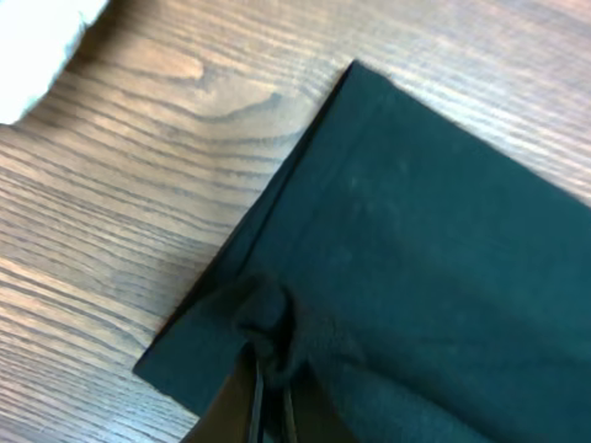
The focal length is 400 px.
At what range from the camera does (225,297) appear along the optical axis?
0.190 m

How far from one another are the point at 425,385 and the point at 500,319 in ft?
0.162

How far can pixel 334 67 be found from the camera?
19.7 cm

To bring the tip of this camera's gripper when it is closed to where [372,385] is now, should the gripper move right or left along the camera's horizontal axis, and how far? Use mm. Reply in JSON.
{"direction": "right", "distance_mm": 43}

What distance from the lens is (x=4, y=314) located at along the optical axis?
0.183 meters

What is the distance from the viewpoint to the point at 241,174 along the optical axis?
0.193m

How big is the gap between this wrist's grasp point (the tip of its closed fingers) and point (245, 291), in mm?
97

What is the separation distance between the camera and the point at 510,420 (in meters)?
0.203

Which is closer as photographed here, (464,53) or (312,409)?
(312,409)

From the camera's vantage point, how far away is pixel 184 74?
19.1cm

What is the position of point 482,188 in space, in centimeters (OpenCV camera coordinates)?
(9.1, -1.6, 20.1)

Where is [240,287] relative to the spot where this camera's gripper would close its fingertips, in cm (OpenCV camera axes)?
(-2.0, -0.2, 9.5)

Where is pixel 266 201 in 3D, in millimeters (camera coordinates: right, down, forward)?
(-14, -10, 193)

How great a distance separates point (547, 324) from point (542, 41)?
142 mm

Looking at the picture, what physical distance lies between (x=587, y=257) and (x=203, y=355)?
0.196 metres

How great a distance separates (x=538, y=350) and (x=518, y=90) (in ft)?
0.426

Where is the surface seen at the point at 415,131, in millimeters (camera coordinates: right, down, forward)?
(58, -44, 199)

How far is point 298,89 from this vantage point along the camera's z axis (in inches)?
7.70

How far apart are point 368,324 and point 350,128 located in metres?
0.096

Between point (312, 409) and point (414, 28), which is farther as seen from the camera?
point (414, 28)

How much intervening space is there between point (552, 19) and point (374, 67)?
9.4 centimetres

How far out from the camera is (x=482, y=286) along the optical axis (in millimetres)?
200

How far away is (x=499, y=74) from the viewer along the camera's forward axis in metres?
0.204

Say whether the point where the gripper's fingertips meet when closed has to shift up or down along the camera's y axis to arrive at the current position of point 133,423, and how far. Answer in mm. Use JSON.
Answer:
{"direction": "down", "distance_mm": 65}

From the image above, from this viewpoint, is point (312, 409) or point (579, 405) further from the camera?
point (579, 405)
